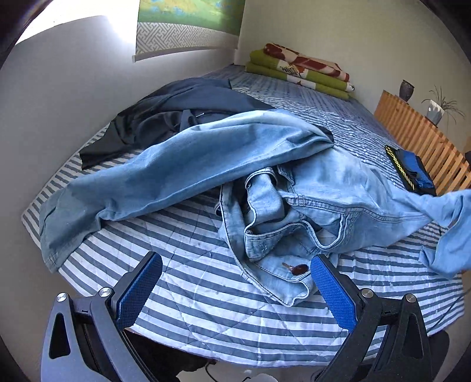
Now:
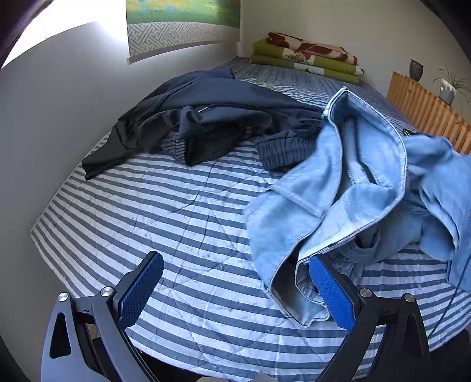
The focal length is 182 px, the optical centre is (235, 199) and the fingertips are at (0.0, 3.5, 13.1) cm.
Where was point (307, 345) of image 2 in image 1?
[286, 328]
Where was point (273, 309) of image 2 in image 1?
[255, 294]
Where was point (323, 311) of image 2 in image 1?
[303, 289]
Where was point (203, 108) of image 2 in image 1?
[201, 113]
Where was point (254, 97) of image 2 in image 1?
[248, 108]
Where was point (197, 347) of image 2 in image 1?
[186, 327]
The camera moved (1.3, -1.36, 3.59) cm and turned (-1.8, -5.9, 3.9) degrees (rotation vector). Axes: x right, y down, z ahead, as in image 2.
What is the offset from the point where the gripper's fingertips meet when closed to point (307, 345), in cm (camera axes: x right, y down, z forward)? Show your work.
Same point in image 1: (286, 328)
Lens distortion: too large to triangulate
Depth ≈ 15.1 cm
Right of the camera ≈ 8.6 cm
Down from the camera ≈ 17.5 cm
From the fingertips = (right, down, depth) − fingertips = (8.6, 17.5, 15.1) − (0.0, 3.5, 13.1) = (8.6, 14.0, 2.0) cm
Would the fingertips close on that exact spot? no
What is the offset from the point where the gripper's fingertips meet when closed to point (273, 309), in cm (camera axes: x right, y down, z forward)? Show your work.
Same point in image 1: (255, 294)
Lens distortion: too large to triangulate
Depth ≈ 18.4 cm
Right of the camera ≈ 4.5 cm
Down from the camera ≈ 13.1 cm
From the fingertips = (right, down, depth) − fingertips = (4.5, 13.1, 18.4) − (0.0, 3.5, 13.1) = (4.5, 9.6, 5.3) cm
Would the fingertips close on that exact spot? no
